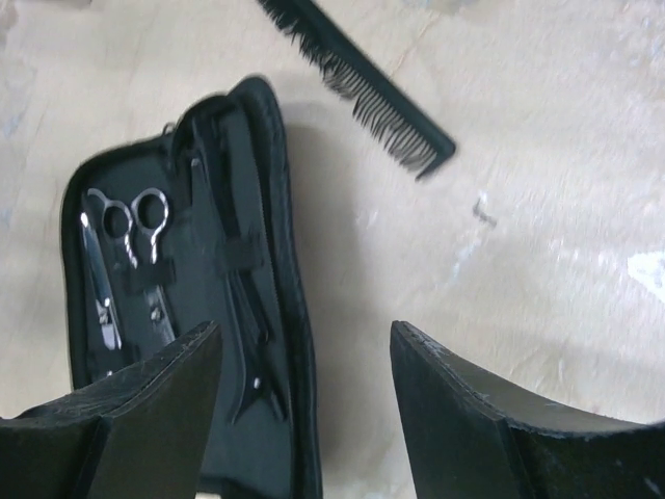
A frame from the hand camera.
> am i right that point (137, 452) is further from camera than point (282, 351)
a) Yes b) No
b
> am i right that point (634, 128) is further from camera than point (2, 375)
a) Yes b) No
b
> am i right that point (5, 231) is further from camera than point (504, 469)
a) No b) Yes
b
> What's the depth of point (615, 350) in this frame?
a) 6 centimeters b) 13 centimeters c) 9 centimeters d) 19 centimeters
d
